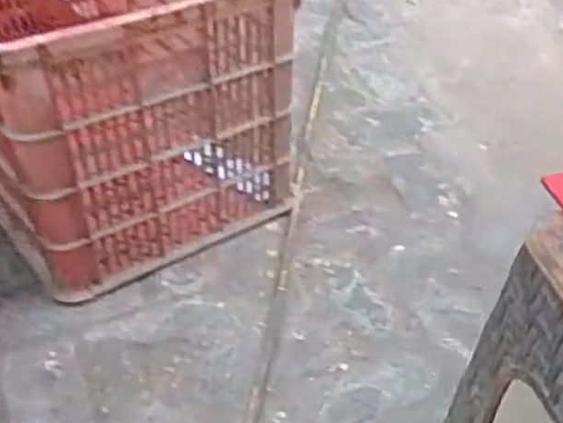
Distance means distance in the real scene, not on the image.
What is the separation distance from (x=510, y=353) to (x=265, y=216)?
787 millimetres

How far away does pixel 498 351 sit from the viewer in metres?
0.464

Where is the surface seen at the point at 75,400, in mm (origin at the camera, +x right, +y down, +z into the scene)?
(-259, 240, 940)

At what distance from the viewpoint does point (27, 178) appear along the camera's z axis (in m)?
0.925

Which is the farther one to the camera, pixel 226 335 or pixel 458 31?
pixel 458 31

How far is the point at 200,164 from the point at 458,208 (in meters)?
0.437

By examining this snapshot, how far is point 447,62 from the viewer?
64.07 inches

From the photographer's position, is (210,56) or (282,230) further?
(282,230)

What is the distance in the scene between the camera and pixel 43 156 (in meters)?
0.926

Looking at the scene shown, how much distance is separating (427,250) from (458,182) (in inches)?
7.26

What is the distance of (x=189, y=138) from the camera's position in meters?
1.065

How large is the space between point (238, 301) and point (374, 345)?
0.686ft

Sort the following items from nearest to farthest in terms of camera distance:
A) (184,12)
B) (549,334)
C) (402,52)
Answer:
(549,334) → (184,12) → (402,52)

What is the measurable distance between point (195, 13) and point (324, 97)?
1.912 feet

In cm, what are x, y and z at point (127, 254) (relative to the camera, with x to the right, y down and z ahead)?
(-21.9, 6.4, 108.9)

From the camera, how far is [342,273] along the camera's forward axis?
109.7 cm

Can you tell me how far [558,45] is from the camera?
1687 mm

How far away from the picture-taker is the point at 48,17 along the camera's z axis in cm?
153.2

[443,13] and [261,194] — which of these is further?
[443,13]

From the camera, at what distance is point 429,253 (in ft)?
3.747

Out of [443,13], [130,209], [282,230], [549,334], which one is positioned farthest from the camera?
[443,13]

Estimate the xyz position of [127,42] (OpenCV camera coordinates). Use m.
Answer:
(-0.175, -0.193, 0.912)

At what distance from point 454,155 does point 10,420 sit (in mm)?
850
